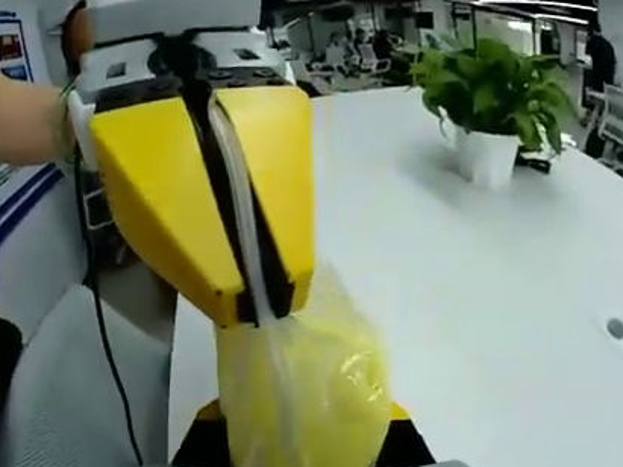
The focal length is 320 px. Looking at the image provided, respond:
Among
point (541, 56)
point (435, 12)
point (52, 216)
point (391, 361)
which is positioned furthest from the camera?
point (435, 12)

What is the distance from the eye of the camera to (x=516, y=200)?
0.57m

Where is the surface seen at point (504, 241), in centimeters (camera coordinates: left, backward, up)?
(-32.8, -47.6, -1.0)

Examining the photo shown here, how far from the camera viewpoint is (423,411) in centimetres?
27.9

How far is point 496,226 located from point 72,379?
26.12 inches

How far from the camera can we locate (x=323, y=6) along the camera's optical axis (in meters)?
4.83

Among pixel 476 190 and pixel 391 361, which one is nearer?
pixel 391 361

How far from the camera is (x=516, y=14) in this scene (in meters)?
3.79

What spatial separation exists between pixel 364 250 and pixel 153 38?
1.477 feet

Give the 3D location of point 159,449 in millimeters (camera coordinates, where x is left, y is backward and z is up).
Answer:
(176, -279, -250)

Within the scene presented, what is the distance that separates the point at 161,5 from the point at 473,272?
1.565 feet

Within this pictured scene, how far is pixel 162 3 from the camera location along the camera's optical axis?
0.10 m

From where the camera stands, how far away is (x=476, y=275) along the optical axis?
0.43 metres

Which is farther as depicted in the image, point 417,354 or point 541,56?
point 541,56

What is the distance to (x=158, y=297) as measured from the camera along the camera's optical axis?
5.172 feet

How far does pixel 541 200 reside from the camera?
0.56 meters

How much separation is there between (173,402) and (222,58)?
36.9 centimetres
